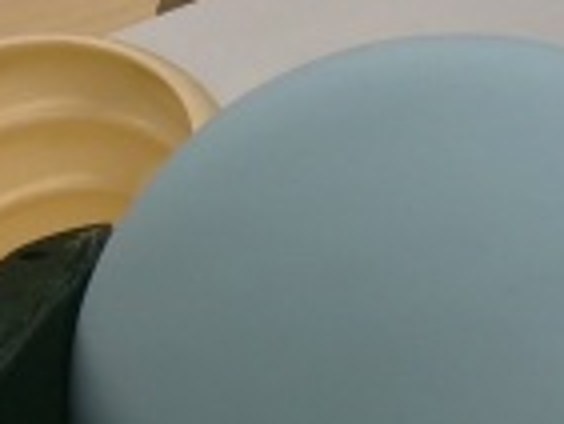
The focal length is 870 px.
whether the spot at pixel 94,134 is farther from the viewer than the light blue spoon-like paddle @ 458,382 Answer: yep
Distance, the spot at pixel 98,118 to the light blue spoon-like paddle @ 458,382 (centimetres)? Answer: approx. 20 centimeters
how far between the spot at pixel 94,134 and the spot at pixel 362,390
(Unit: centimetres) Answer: approx. 20 centimeters
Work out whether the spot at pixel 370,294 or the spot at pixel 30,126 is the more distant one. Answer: the spot at pixel 30,126
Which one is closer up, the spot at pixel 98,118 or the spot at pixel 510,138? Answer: the spot at pixel 510,138
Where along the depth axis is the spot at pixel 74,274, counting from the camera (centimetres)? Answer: approx. 9 centimeters
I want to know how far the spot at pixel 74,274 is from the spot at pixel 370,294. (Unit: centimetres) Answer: approx. 3 centimeters
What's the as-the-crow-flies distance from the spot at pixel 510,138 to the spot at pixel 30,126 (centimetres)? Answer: approx. 21 centimeters
